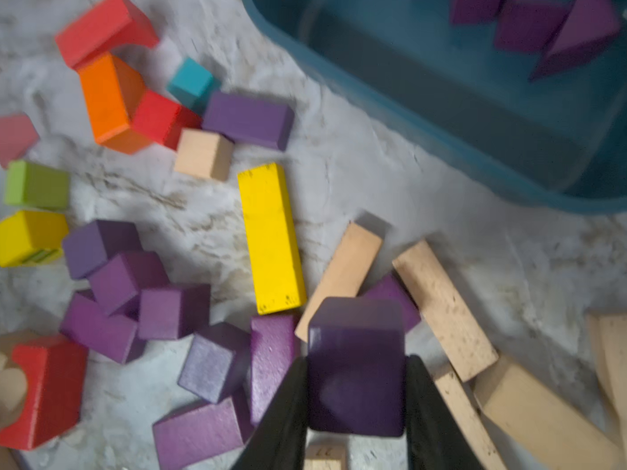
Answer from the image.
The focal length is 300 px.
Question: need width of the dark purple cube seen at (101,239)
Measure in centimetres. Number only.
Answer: 2.8

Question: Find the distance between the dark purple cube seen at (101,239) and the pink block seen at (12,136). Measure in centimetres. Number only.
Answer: 14.1

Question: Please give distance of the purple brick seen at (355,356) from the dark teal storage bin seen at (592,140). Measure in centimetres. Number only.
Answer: 19.6

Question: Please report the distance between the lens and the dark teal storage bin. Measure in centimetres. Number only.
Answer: 18.8

